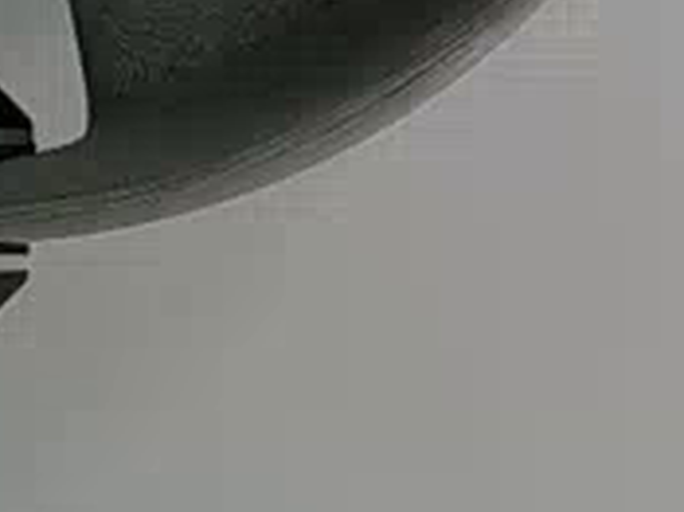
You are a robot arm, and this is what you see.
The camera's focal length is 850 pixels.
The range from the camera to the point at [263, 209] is 0.260 m.
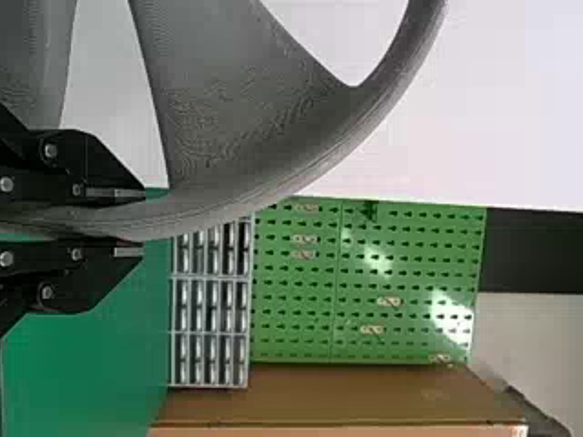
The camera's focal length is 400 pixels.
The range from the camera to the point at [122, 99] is 0.364 m.
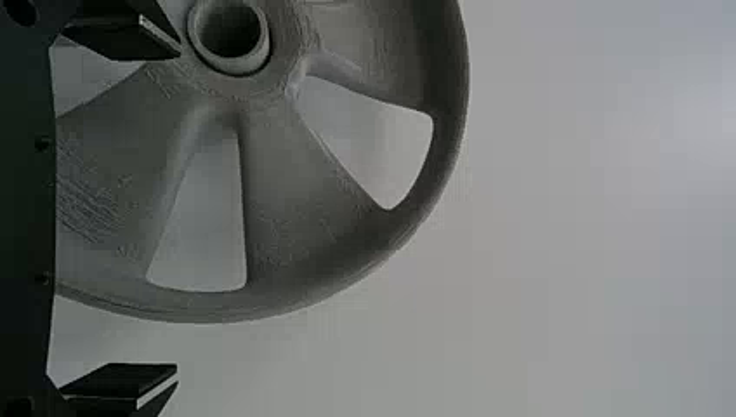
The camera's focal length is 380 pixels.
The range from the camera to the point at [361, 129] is 0.307 m.
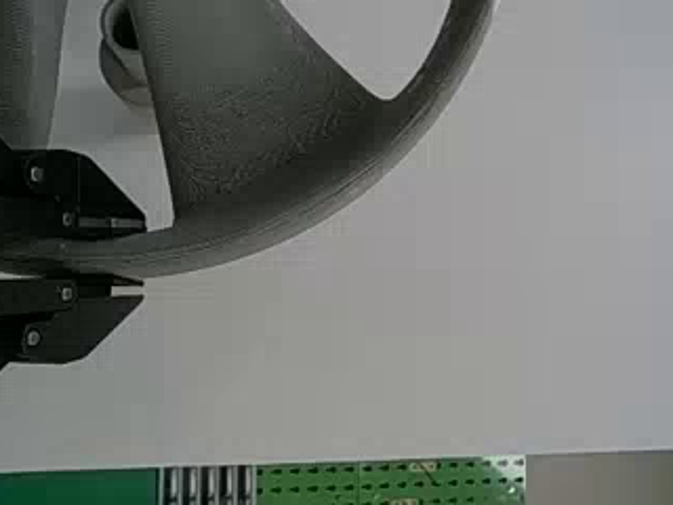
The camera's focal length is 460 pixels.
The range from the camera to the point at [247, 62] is 0.157 m.
